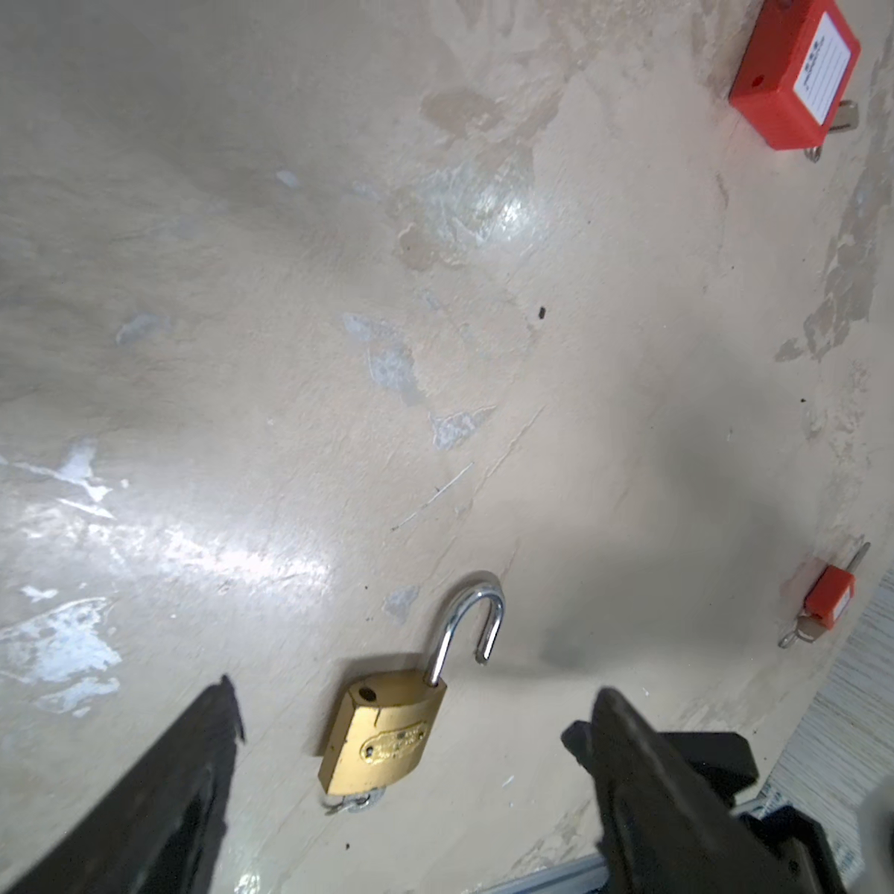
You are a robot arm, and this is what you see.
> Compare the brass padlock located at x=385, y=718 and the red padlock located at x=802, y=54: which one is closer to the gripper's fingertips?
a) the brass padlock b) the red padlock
a
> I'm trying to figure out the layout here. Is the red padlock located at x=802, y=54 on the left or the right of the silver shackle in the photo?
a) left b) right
b
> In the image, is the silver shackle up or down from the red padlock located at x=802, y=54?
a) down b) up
a
